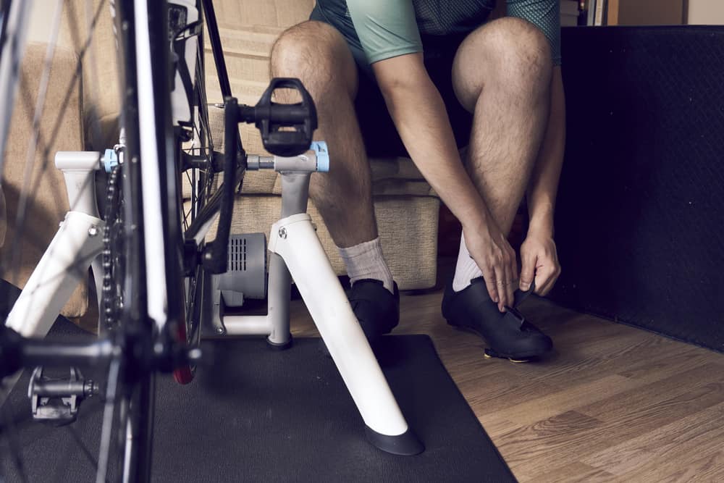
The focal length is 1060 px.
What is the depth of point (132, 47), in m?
1.03
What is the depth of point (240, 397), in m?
1.59
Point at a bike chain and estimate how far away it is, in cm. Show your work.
Location: (107, 250)
Edge pixels: (108, 329), (116, 166)
Apparent size = √((116 - 108)² + (329 - 166)²) = 163 px
Physical size ≈ 17.6 cm
Depth = focal length × physical size / apparent size = 1060 × 17.6 / 163 = 114.5 cm
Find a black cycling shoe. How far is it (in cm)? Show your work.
Location: (494, 323)
Edge pixels: (445, 292), (546, 352)
Apparent size = √((546 - 445)² + (352 - 292)²) = 117 px
Physical size ≈ 19.8 cm
Depth = focal length × physical size / apparent size = 1060 × 19.8 / 117 = 179.4 cm
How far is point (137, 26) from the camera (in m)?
1.05
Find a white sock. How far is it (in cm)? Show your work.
Location: (465, 268)
Edge pixels: (463, 288), (464, 237)
Apparent size = √((464 - 463)² + (288 - 237)²) = 51 px
Physical size ≈ 9.0 cm
Depth = focal length × physical size / apparent size = 1060 × 9.0 / 51 = 187.1 cm
